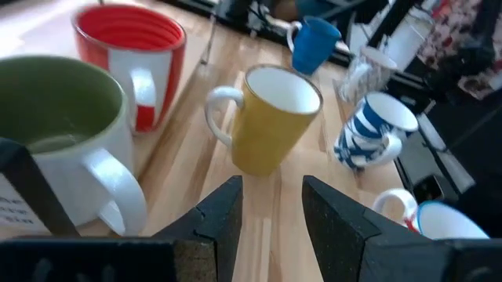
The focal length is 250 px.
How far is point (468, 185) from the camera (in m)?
1.841
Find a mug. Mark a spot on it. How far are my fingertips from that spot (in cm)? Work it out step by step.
Where the fingertips would meet: pixel (276, 187), depth ≈ 11.0 cm
Mug: pixel (270, 117), depth ≈ 26.3 cm
Ahead = object depth - fingertip depth = 26.3 - 11.0 = 15.3 cm
Right of the fingertips ≈ 0.8 cm
Down from the fingertips ≈ -4.5 cm
Total distance = √(ahead² + right² + down²) = √(15.3² + 0.8² + (-4.5)²) = 16.0 cm
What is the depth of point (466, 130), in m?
2.012
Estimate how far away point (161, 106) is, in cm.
24.2
